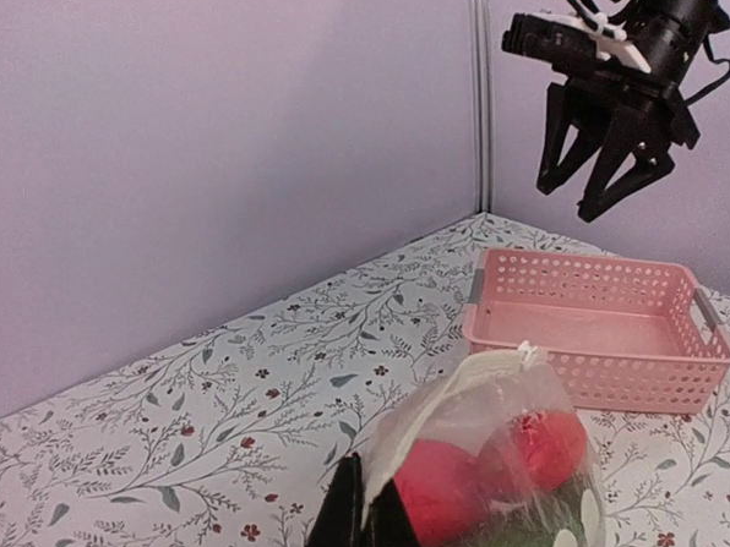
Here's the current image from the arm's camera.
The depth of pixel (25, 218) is 14.8 inches.
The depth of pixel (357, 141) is 25.9 inches.
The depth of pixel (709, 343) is 13.6 inches.
